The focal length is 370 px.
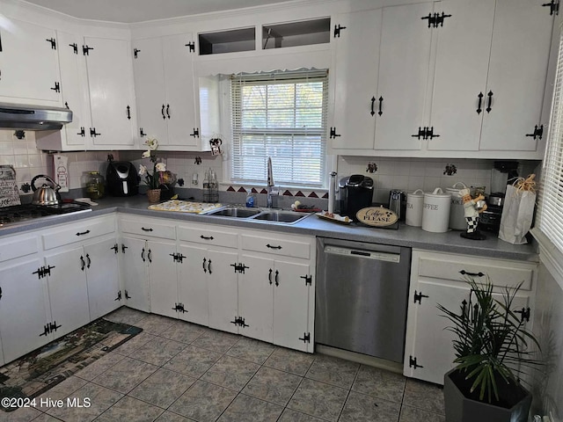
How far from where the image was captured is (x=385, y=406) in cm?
212

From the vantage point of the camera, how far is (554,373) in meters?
1.53

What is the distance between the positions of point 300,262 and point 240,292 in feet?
1.83

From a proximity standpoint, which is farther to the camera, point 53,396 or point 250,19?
point 250,19

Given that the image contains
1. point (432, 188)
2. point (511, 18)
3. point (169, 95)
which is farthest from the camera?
point (169, 95)

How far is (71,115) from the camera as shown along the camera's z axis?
116 inches

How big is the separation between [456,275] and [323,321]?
91cm

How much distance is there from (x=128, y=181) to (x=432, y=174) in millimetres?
2774

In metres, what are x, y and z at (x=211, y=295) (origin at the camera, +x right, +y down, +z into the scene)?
(-0.55, 0.67, 2.88)

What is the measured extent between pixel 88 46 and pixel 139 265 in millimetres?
1892

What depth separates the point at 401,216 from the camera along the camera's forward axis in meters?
2.67

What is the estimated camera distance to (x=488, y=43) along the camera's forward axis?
84.7 inches

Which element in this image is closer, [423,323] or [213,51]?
[423,323]

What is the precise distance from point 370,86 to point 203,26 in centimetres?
148

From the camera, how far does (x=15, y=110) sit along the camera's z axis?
8.35 ft

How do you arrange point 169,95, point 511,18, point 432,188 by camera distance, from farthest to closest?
1. point 169,95
2. point 432,188
3. point 511,18

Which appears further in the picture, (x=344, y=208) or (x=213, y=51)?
(x=213, y=51)

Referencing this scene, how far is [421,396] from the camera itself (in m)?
2.21

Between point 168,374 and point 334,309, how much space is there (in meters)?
1.17

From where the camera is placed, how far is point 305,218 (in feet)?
9.03

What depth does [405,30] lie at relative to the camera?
2.32m

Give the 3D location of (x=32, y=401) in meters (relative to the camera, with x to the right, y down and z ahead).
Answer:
(-1.45, 1.11, 2.14)

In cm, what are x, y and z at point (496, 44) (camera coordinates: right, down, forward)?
(125, -97, 213)
